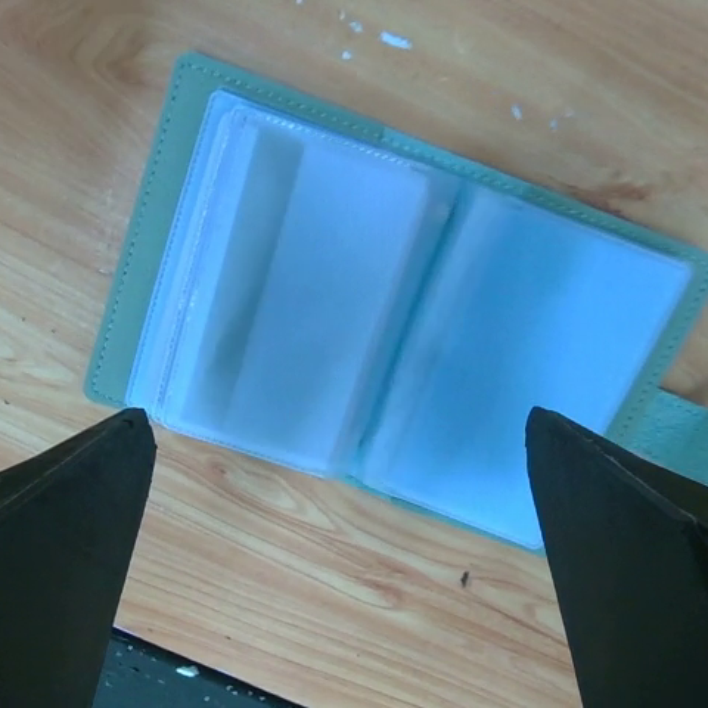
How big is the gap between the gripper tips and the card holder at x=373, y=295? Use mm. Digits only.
46
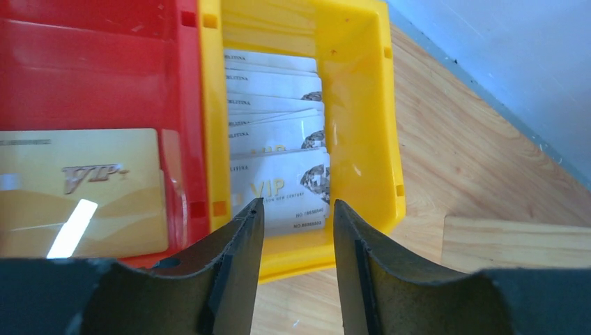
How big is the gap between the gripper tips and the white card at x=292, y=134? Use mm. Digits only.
96
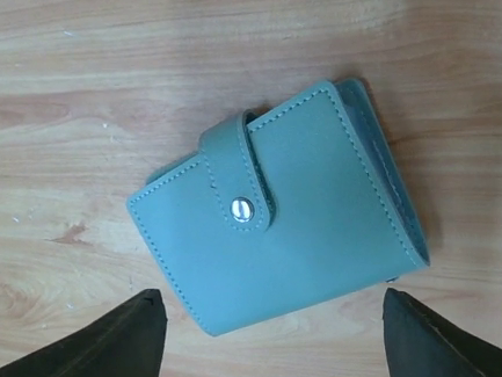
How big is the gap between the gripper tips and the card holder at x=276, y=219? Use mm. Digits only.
50
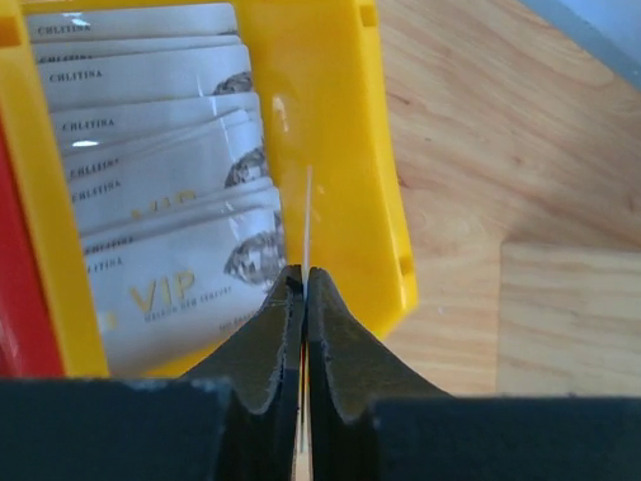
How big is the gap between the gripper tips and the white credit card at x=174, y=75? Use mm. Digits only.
112
